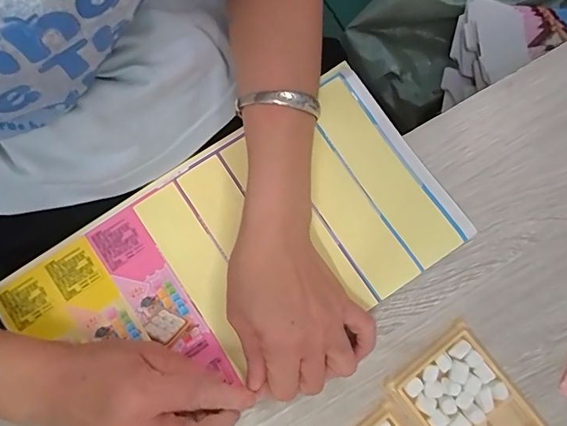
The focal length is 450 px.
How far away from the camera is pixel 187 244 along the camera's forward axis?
1.158 feet

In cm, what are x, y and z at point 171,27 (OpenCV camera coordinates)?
(-7.6, -12.6, 30.7)

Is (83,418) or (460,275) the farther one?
(460,275)

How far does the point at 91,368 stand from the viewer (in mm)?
292

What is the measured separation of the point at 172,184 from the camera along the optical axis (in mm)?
354

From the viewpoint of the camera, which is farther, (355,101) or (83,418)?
(355,101)

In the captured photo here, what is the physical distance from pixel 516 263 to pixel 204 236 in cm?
25.1

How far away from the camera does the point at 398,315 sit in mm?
346

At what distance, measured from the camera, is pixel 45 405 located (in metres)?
0.298

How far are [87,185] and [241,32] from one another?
0.159m

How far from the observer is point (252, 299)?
294mm

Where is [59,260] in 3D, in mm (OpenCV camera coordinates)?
(-172, 37, 350)

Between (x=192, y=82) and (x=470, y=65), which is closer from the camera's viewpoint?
(x=192, y=82)

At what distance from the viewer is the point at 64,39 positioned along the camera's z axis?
206mm

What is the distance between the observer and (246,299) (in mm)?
296

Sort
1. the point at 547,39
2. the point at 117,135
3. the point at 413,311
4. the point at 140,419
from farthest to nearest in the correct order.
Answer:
the point at 547,39 → the point at 413,311 → the point at 117,135 → the point at 140,419

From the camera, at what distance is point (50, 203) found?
34.1cm

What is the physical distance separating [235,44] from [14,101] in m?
0.149

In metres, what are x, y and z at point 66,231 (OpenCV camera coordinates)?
(-0.168, 0.014, 0.352)

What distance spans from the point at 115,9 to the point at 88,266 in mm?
205

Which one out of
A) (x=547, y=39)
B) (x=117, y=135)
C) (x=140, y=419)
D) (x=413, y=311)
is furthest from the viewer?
(x=547, y=39)

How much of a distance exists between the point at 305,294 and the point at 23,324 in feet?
0.713

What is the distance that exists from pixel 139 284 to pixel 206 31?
0.197 meters
